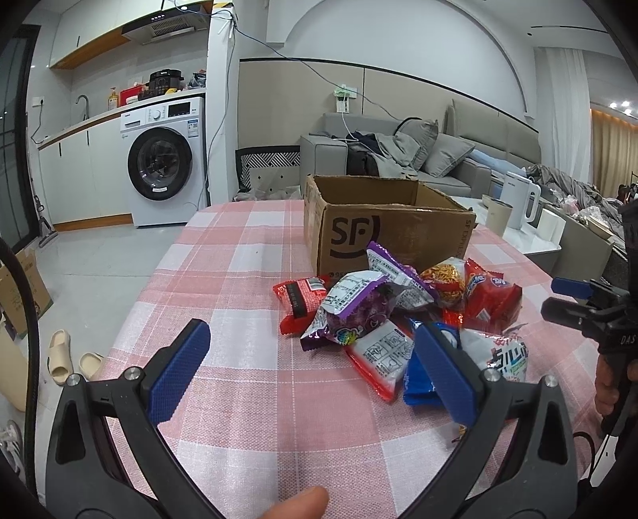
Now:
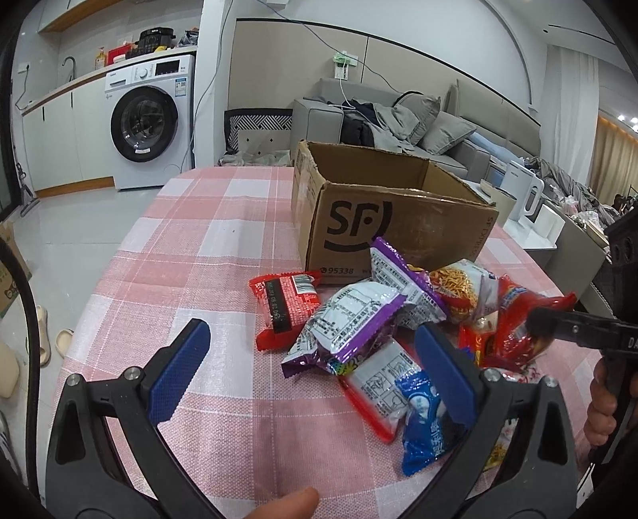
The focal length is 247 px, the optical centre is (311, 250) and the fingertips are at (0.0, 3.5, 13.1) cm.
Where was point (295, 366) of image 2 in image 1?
[311, 341]
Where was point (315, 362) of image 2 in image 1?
[326, 335]
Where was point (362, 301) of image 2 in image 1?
[356, 281]
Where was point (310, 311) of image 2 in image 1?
[321, 301]
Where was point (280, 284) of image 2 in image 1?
[297, 285]
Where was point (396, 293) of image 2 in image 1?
[386, 278]
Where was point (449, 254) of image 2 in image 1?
[437, 254]
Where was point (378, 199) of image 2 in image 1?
[368, 214]
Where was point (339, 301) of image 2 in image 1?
[340, 283]
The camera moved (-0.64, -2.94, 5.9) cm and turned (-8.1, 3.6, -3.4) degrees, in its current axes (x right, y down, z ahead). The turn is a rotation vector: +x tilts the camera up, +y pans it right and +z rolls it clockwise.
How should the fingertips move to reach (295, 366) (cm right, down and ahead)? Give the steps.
In image 1: (311, 341)
Lens distortion: small
With the camera's turn undone = (311, 341) rotated by (8.1, -3.6, 3.4) degrees = (292, 303)
Parallax in y = 303 − 366 = -63 px
Pixels from centre = 303 − 250 = 53 px
Depth = (focal length × move down − pixels from centre × move ahead) ÷ parallax = (247 × (-2.94) − 53 × 5.9) ÷ (-63) = (-726.18 − 312.7) ÷ (-63) = -1038.88 ÷ (-63) = 16.5 cm
Right of the camera ≈ -1.2 cm
Down from the camera ≈ 8.5 cm
From the fingertips = (right, down, depth) − fingertips = (-1.2, 8.5, 16.5) − (0.0, 3.5, 13.1) = (-1.2, 5.0, 3.4) cm
If I closed now, would that point be between the fingertips? no
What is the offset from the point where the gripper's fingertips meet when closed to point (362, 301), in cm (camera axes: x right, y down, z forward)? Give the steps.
In image 1: (356, 281)
Lens distortion: small
With the camera's turn undone = (356, 281) rotated by (8.1, -3.6, 3.4) degrees = (339, 248)
Parallax in y = 248 − 301 = -53 px
Pixels from centre = 248 − 250 = -2 px
Depth = (focal length × move down − pixels from centre × move ahead) ÷ parallax = (247 × (-2.94) − (-2) × 5.9) ÷ (-53) = (-726.18 − (-11.8)) ÷ (-53) = -714.38 ÷ (-53) = 13.5 cm
Right of the camera ≈ 2.9 cm
Down from the camera ≈ 2.9 cm
From the fingertips = (right, down, depth) − fingertips = (2.9, 2.9, 13.5) − (0.0, 3.5, 13.1) = (2.9, -0.6, 0.4) cm
If I closed now, would that point be between the fingertips? maybe
